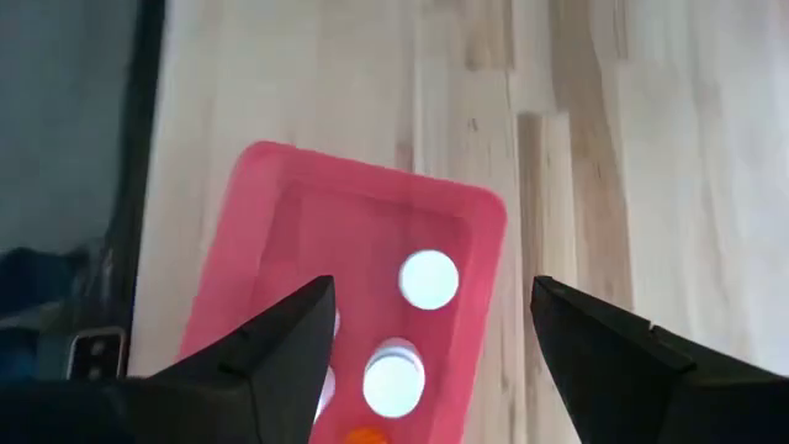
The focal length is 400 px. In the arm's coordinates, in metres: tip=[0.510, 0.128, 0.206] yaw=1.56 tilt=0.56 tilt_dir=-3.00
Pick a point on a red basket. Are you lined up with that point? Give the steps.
Red basket: at (327, 215)
Where the gripper would land: (440, 296)
Error right in the picture ≈ -0.091 m
Error up in the picture ≈ 0.066 m
Picture right, in the arm's axes = (cos(yaw), sin(yaw)) = (cos(1.56), sin(1.56)) = (0.011, 1.000)
Picture up, in the arm's axes = (-sin(yaw), cos(yaw)) = (-1.000, 0.011)
Move = error right × picture right + error up × picture up = -0.091 × (0.011, 1.000) + 0.066 × (-1.000, 0.011) = (-0.067, -0.090) m
Target = tip + move = (0.510, 0.128) + (-0.067, -0.090) = (0.443, 0.038) m
Length of the move = √((-0.067)² + (-0.090)²) = 0.112 m
Lined up (within 0.02 m)? 0.112 ≥ 0.02, so no
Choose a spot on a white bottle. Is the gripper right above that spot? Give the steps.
White bottle: at (392, 389)
Where the gripper would land: (440, 296)
Error right in the picture ≈ -0.029 m
Error up in the picture ≈ -0.054 m
Picture right, in the arm's axes = (cos(yaw), sin(yaw)) = (cos(1.56), sin(1.56)) = (0.011, 1.000)
Picture up, in the arm's axes = (-sin(yaw), cos(yaw)) = (-1.000, 0.011)
Move = error right × picture right + error up × picture up = -0.029 × (0.011, 1.000) + (-0.054) × (-1.000, 0.011) = (0.054, -0.030) m
Target = tip + move = (0.510, 0.128) + (0.054, -0.030) = (0.564, 0.098) m
Length of the move = √(0.054² + (-0.030)²) = 0.062 m
Lined up (within 0.02 m)? 0.062 ≥ 0.02, so no
